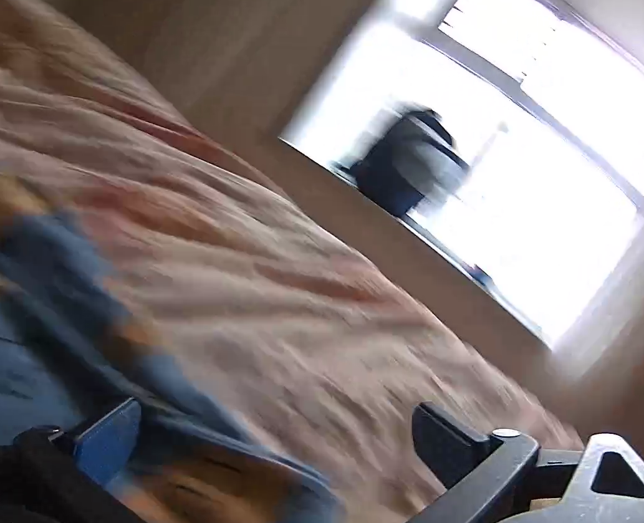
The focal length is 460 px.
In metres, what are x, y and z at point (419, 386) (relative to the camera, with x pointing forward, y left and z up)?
(0.309, -0.068, -0.085)

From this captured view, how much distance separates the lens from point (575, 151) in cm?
208.2

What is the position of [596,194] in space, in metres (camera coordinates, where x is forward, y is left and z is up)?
(2.068, -1.403, 0.359)

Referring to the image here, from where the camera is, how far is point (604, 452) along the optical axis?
77mm

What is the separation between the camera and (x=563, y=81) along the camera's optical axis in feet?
6.79

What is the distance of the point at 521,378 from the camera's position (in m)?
1.45

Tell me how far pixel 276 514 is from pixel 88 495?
0.316 feet

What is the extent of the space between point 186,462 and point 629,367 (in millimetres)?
1579

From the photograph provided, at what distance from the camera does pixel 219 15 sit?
5.041 feet

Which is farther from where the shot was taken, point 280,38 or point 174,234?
point 280,38

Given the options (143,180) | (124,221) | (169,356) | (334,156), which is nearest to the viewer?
(169,356)

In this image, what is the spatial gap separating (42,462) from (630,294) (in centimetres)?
163.1

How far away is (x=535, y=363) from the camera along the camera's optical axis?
143.6cm

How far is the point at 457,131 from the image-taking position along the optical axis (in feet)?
7.26

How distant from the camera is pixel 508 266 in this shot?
7.135ft

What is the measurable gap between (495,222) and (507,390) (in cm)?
191.8

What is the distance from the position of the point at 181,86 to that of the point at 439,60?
133.6 centimetres

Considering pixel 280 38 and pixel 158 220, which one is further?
pixel 280 38

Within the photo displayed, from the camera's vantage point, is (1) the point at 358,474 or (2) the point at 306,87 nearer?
(1) the point at 358,474

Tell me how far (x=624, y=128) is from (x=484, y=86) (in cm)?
80.1

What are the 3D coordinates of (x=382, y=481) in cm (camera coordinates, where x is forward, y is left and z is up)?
(19.8, -3.0, -10.1)

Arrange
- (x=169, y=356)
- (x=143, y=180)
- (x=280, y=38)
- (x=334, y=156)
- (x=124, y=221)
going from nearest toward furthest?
1. (x=169, y=356)
2. (x=124, y=221)
3. (x=143, y=180)
4. (x=280, y=38)
5. (x=334, y=156)

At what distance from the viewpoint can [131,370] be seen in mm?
155
